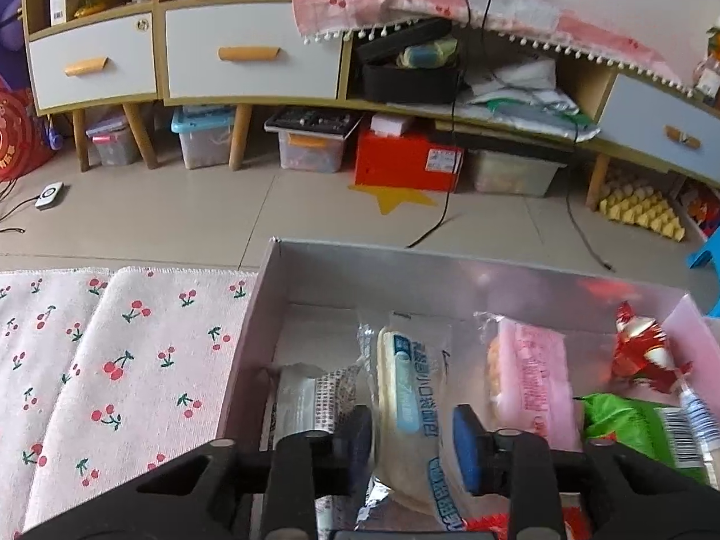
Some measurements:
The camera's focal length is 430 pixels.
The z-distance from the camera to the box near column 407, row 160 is 86.5 centimeters.
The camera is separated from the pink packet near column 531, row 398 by 18.1 centimeters.
